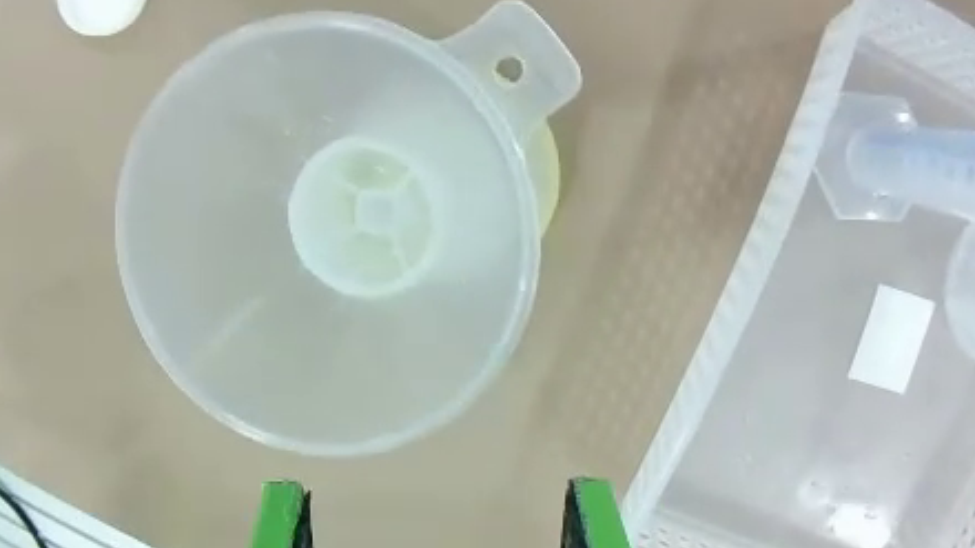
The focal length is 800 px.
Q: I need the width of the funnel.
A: 97 millimeters
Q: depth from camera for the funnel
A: 227 millimeters
